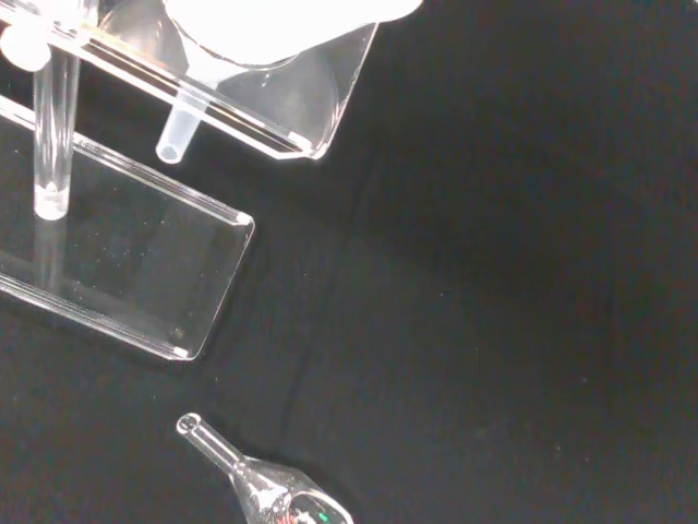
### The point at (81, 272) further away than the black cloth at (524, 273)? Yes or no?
No.

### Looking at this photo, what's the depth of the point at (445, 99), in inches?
20.4 inches.

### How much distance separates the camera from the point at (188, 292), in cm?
36.9 centimetres.

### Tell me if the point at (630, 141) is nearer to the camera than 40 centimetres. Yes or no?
No.

